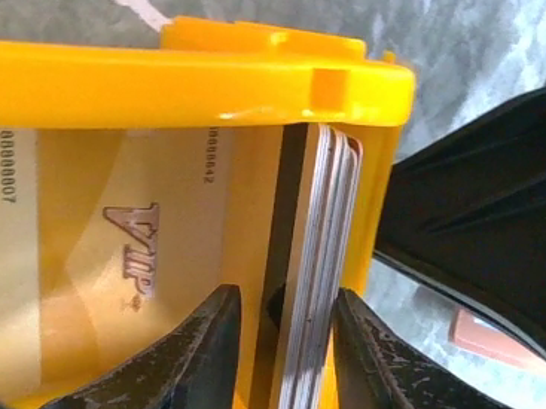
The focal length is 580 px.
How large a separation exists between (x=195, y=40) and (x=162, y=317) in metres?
0.081

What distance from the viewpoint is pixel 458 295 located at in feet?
0.507

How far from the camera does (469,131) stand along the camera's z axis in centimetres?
16.1

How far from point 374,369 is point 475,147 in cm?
9.3

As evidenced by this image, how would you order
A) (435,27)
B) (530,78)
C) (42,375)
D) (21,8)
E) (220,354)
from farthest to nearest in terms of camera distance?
(530,78) → (435,27) → (42,375) → (21,8) → (220,354)

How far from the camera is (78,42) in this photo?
14.6cm

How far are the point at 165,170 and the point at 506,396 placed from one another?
23.0cm

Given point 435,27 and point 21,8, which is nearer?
point 21,8

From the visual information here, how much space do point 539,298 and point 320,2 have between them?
0.102 meters

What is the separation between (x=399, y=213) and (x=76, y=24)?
3.99 inches

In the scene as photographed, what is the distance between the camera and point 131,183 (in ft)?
0.515

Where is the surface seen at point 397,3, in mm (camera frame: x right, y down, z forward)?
(40, -63, 185)

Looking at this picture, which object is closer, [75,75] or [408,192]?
[75,75]

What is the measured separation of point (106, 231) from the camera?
0.518ft

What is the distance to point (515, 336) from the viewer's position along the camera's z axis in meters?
0.150

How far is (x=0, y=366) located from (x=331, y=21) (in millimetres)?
134

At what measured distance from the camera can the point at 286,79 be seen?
0.101 m

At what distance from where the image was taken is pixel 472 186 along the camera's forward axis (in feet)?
0.532

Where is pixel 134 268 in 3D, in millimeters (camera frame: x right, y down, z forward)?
(-39, 18, 165)

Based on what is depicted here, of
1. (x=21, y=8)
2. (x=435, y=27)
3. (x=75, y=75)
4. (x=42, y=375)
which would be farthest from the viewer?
(x=435, y=27)

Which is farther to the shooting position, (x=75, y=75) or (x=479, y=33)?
(x=479, y=33)

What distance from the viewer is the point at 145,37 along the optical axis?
0.153 metres

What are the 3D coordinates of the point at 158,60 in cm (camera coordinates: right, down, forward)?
(-1.7, -2.2, 8.9)
